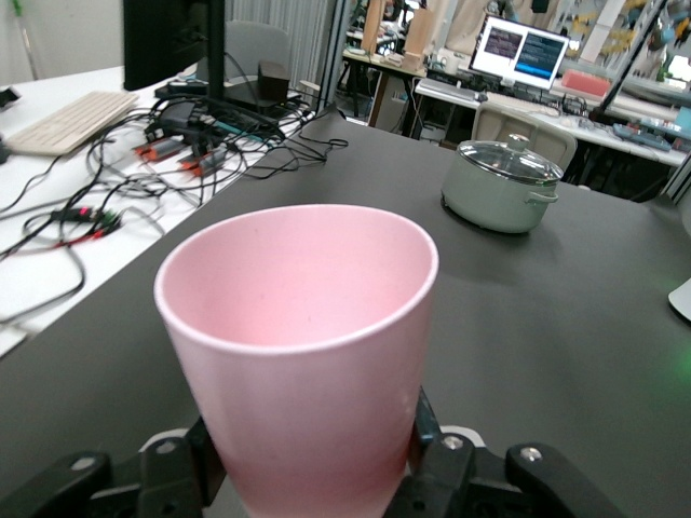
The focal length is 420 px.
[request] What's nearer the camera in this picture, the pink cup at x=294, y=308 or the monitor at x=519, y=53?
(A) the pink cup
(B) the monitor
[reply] (A)
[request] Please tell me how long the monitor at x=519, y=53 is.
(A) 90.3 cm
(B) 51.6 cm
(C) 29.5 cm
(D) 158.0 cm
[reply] (B)
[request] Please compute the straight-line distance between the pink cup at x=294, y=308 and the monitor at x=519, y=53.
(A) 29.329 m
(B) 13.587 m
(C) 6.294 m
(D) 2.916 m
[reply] (D)
